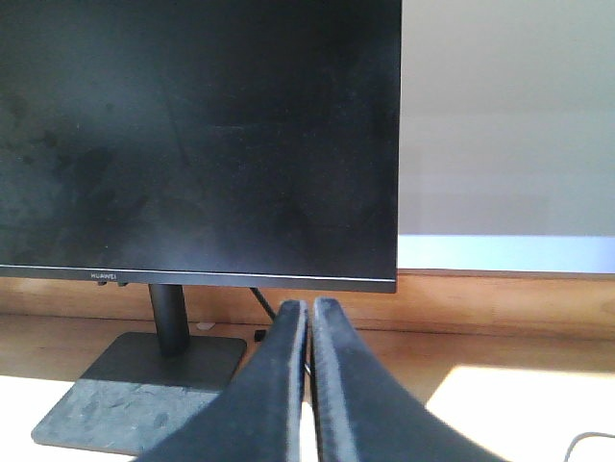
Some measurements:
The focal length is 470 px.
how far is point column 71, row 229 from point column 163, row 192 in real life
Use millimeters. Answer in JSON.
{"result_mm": 106}
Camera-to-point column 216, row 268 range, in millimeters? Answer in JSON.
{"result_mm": 435}
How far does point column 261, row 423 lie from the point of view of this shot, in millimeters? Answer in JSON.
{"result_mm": 67}
